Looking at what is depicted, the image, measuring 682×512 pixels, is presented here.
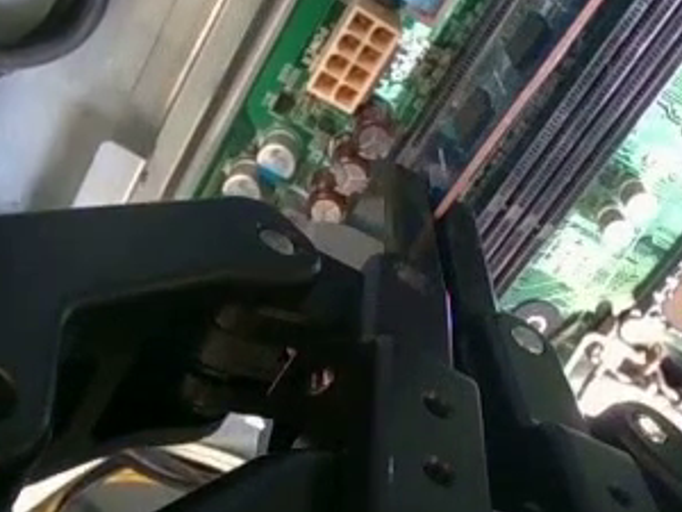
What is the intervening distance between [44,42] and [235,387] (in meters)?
0.105

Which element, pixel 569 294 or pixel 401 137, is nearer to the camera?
pixel 401 137

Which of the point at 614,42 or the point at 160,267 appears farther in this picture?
the point at 614,42

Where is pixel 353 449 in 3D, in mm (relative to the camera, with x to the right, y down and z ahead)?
(1, 19, 87)

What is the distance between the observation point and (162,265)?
9.6 cm

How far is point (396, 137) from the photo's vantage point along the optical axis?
0.172m

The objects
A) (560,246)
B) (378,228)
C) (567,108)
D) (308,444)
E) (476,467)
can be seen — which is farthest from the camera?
(560,246)

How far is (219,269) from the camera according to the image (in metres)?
0.100

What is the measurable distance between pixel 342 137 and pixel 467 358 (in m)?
0.068

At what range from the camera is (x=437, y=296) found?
121 millimetres

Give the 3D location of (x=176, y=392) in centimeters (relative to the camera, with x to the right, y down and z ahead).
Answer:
(-1.9, 1.6, 10.6)

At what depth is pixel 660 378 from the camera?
0.202 metres

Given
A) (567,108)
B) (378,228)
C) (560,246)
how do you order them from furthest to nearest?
(560,246) > (567,108) > (378,228)

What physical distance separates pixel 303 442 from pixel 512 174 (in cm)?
8.9

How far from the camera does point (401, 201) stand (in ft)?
0.483

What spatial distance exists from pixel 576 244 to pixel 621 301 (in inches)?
0.73

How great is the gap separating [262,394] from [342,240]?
32 millimetres

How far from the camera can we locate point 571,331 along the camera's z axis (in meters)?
0.201

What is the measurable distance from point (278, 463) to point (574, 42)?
0.109 m

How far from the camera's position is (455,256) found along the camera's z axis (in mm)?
139

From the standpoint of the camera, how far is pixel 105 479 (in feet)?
0.745

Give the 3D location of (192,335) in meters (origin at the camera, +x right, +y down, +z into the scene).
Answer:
(-0.017, 0.009, 0.103)

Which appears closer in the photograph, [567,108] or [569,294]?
[567,108]
